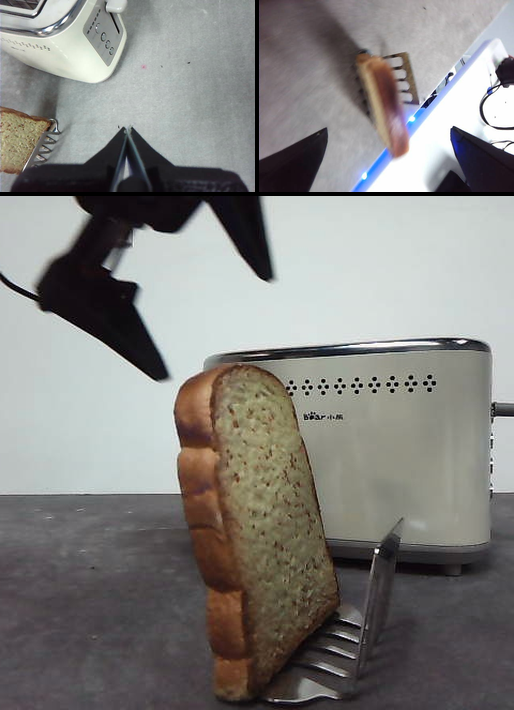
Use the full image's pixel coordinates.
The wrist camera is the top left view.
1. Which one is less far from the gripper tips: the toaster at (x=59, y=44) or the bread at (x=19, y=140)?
toaster
